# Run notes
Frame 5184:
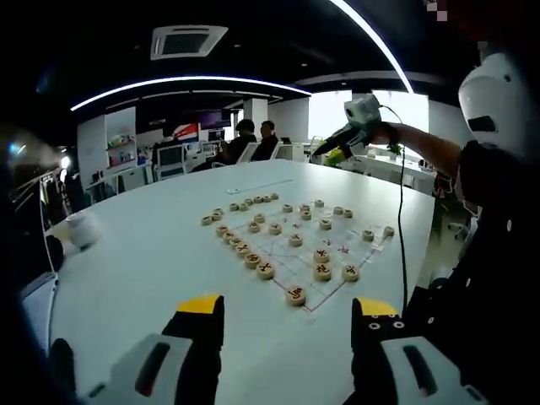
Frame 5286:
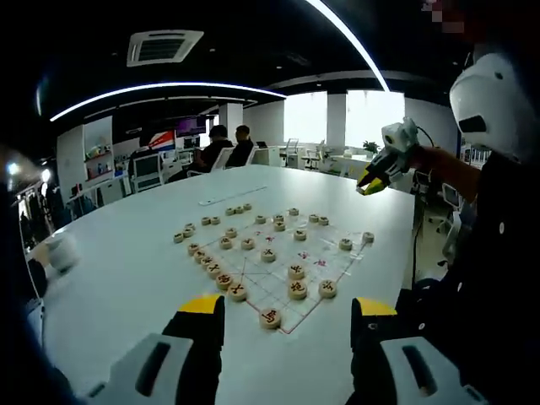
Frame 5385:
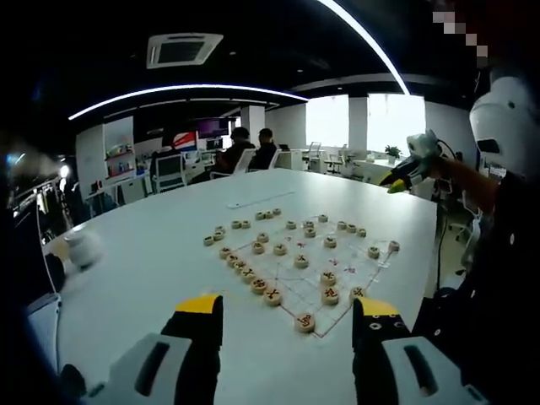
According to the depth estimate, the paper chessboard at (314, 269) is 303 millimeters from the camera.
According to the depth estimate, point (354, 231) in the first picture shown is 367 millimeters from the camera.
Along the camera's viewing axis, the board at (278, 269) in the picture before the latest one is 282 millimeters out.
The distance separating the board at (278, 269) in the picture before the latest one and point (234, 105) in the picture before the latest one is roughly 6691 millimeters.
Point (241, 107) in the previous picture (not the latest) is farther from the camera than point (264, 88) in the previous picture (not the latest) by 1343 millimeters.
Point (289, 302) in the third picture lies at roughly 238 millimeters from the camera.
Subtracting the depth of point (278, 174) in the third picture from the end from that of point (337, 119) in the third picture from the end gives 3537 millimeters.
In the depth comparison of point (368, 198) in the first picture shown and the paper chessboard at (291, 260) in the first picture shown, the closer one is the paper chessboard at (291, 260) in the first picture shown.
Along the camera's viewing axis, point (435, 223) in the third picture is 441 millimeters out.
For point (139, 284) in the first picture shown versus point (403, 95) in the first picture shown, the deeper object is point (403, 95) in the first picture shown.
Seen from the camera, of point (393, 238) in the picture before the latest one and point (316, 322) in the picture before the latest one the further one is point (393, 238) in the picture before the latest one.
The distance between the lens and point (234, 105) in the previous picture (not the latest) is 5276 millimeters.
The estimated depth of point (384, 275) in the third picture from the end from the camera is 242 millimeters.
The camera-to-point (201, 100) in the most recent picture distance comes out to 3987 millimeters.
